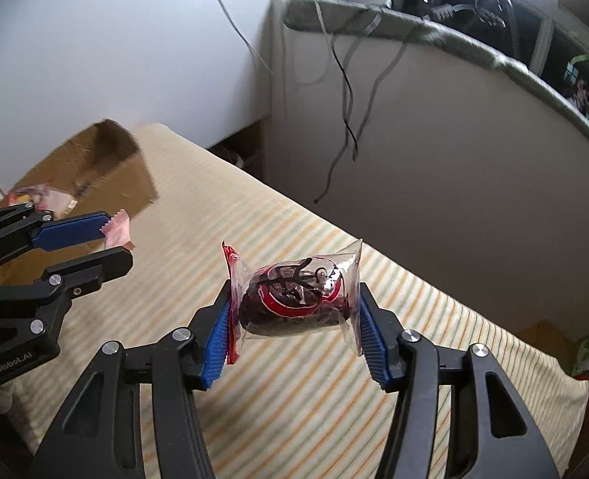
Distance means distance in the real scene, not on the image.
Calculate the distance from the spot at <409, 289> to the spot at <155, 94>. approximately 0.475 m
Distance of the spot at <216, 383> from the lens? approximately 0.148 m
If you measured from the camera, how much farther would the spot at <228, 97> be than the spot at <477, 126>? approximately 0.166 m
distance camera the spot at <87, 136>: approximately 0.240 m
